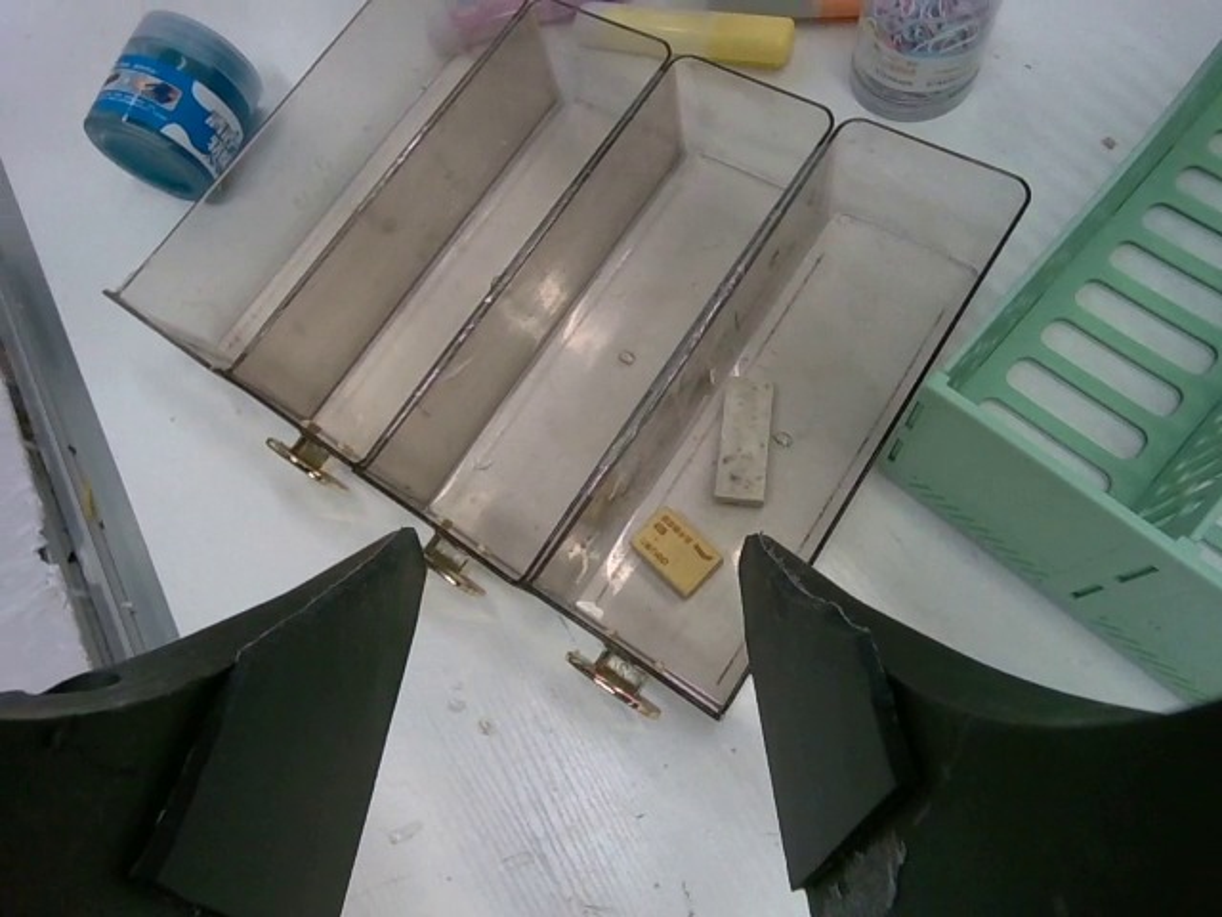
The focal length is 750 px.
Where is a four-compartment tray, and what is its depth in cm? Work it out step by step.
Location: (701, 249)
Edge pixels: (276, 114), (867, 466)
Apparent size = √((867 - 276)² + (466 - 114)²) = 688 px
Real size ≈ 31.8 cm
Depth = focal length × real size / apparent size = 750 × 31.8 / 688 = 34.7 cm
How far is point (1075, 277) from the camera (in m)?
0.315
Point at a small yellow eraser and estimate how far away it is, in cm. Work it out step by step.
Location: (669, 543)
Edge pixels: (650, 523), (705, 578)
Apparent size = √((705 - 650)² + (578 - 523)²) = 78 px
Real size ≈ 3.1 cm
Depth = focal length × real size / apparent size = 750 × 3.1 / 78 = 29.8 cm
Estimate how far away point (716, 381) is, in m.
0.324
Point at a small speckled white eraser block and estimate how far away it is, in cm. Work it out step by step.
Location: (739, 486)
Edge pixels: (738, 502), (752, 379)
Apparent size = √((752 - 738)² + (502 - 379)²) = 124 px
Real size ≈ 5.4 cm
Depth = focal length × real size / apparent size = 750 × 5.4 / 124 = 32.7 cm
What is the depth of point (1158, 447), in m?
0.289
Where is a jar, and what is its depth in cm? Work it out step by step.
Location: (172, 115)
Edge pixels: (138, 176), (219, 37)
Apparent size = √((219 - 138)² + (176 - 37)²) = 161 px
Real size ≈ 8.6 cm
Depth = focal length × real size / apparent size = 750 × 8.6 / 161 = 40.1 cm
